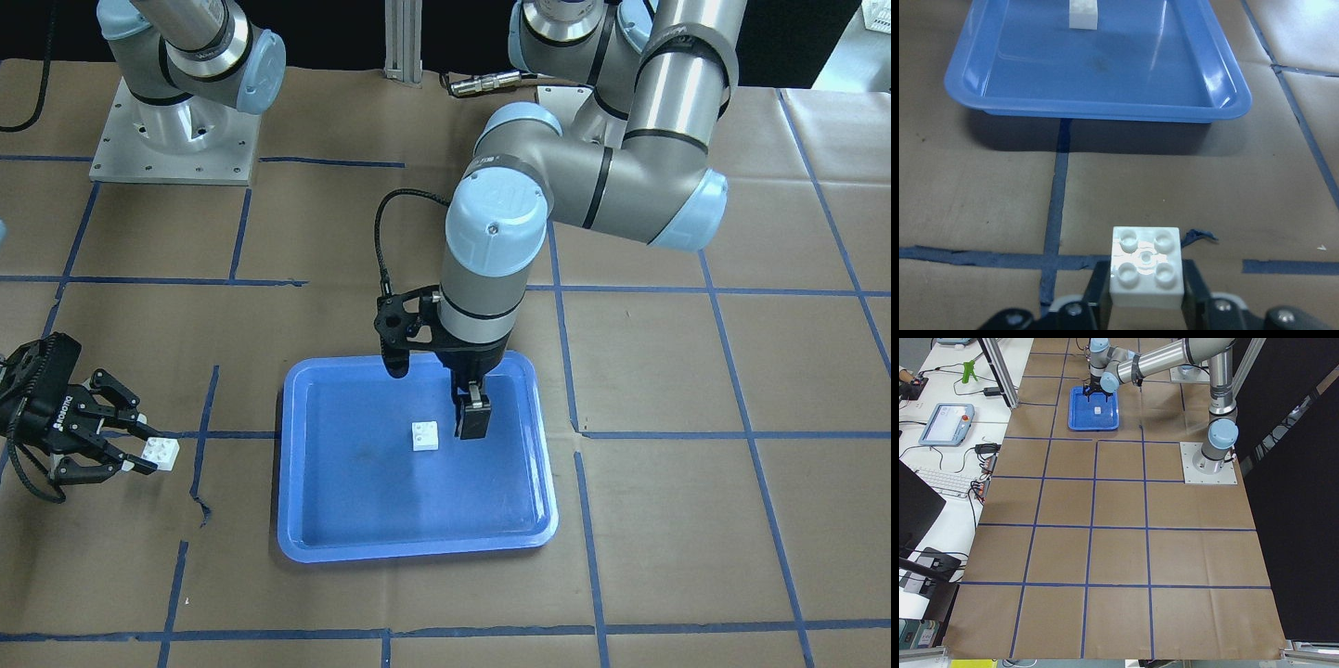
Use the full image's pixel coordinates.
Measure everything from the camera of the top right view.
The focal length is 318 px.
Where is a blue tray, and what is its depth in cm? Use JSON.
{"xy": [1098, 110], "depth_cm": 25.4}
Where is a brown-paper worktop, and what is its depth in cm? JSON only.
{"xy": [981, 205], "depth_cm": 22.6}
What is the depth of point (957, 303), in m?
0.19
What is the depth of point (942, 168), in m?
0.24
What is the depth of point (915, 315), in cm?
18.0
